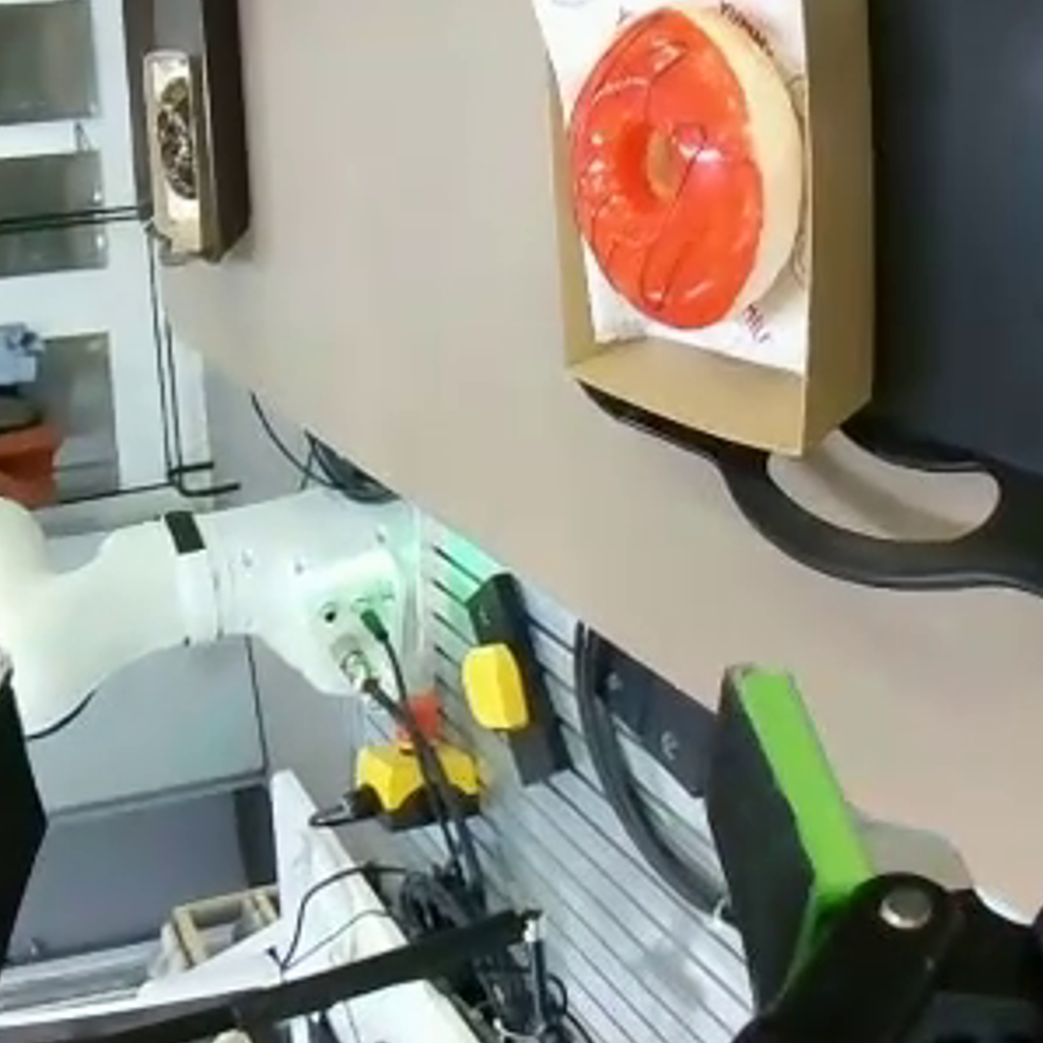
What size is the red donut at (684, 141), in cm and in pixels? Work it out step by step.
True span ≈ 9.2 cm
Opposite edges: (672, 7), (702, 328)
Span in the image = sqrt((702 - 672)^2 + (328 - 7)^2) = 322 px
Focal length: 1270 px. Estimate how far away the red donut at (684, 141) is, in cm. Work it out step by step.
Depth = focal length * true span / span in the image = 1270 * 9.2 / 322 = 36.3 cm
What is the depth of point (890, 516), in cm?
32.8
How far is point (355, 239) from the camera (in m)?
0.702
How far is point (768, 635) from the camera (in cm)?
39.0
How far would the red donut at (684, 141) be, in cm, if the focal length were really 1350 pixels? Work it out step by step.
Depth = focal length * true span / span in the image = 1350 * 9.2 / 322 = 38.6 cm
